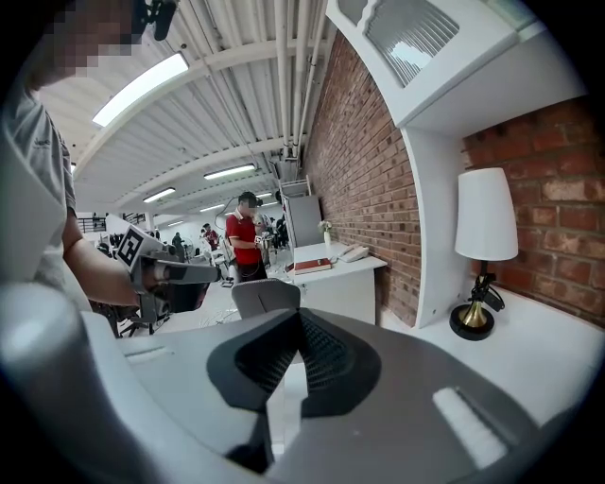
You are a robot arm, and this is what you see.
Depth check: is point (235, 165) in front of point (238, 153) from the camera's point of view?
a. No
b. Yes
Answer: a
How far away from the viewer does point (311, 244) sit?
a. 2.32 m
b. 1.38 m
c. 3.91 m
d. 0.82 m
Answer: a
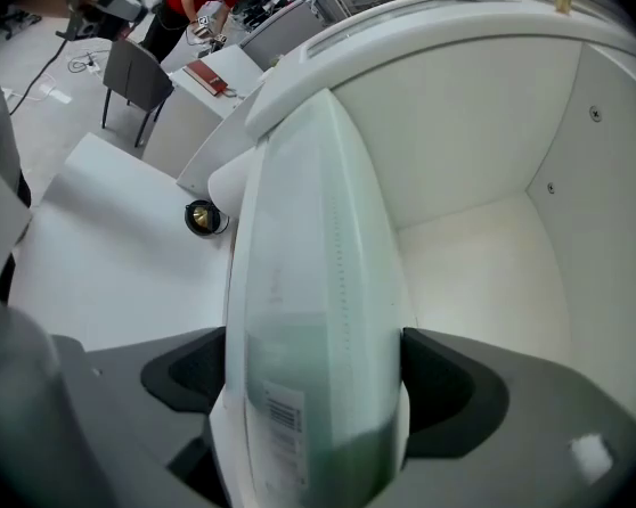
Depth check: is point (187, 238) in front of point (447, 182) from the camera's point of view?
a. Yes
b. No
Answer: b
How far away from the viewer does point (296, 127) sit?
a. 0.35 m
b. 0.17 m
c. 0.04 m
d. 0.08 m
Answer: d
